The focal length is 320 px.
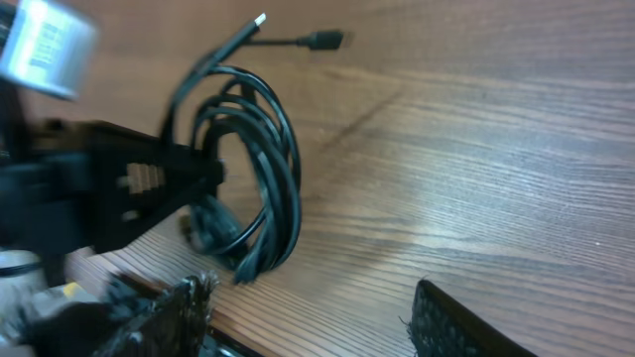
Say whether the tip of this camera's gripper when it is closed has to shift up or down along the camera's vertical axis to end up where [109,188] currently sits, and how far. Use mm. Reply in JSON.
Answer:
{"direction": "up", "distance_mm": 29}

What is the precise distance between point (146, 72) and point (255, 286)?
0.435 meters

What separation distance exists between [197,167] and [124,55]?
55.7 centimetres

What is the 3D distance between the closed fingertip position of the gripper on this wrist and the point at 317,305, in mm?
295

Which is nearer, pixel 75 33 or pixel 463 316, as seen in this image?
pixel 463 316

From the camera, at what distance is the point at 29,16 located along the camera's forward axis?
0.439 ft

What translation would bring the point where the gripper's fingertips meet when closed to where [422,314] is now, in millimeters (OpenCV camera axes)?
(29, 2, -9)

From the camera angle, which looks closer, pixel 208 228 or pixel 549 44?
pixel 208 228

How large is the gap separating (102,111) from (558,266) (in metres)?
0.742

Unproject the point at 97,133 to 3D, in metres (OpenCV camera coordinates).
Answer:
(-0.121, -0.024, 0.178)

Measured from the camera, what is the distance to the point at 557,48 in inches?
11.82

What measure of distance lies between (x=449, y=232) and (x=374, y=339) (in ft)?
0.447

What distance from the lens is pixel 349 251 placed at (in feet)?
1.182

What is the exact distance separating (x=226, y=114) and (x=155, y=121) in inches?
16.66

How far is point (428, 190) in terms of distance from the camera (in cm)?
33.3

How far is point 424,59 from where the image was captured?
0.355m

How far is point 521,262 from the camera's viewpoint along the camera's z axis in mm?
288

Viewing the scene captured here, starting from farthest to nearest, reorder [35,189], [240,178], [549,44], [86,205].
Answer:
[240,178]
[549,44]
[86,205]
[35,189]

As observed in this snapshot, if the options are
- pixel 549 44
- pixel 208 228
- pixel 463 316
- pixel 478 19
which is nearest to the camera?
pixel 463 316

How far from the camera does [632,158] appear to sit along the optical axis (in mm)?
265

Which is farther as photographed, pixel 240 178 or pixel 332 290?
pixel 240 178

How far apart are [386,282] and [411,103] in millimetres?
195

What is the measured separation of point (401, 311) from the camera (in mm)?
327

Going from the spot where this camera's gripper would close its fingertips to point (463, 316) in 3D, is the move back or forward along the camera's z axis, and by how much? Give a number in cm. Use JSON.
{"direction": "back", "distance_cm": 2.5}

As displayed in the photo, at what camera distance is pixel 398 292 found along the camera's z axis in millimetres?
331

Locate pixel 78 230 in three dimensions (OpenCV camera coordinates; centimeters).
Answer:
(-11.7, 2.7, 15.8)

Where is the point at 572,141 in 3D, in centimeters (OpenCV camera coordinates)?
(23.0, -3.2, 28.4)
